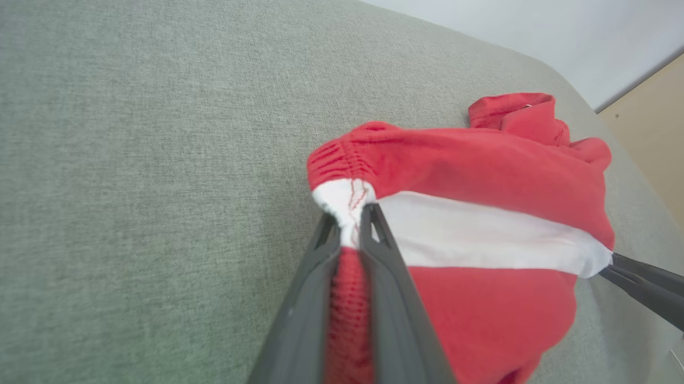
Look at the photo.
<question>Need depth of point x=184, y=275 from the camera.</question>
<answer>approx. 111 mm</answer>
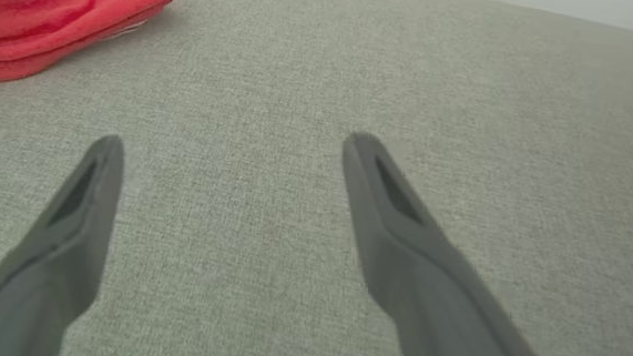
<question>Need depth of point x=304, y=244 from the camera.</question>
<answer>approx. 218 mm</answer>
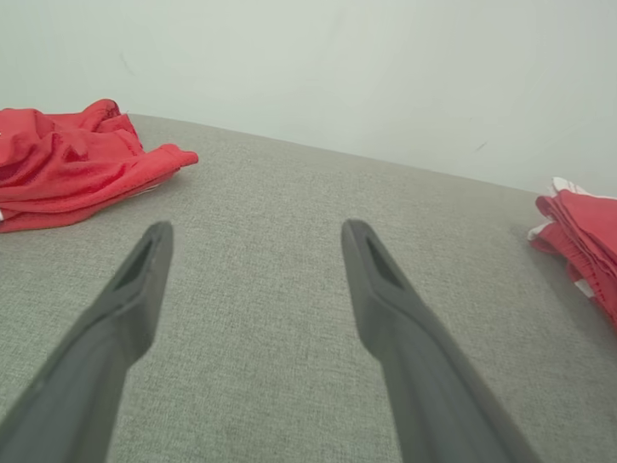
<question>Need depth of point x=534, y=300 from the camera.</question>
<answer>approx. 315 mm</answer>
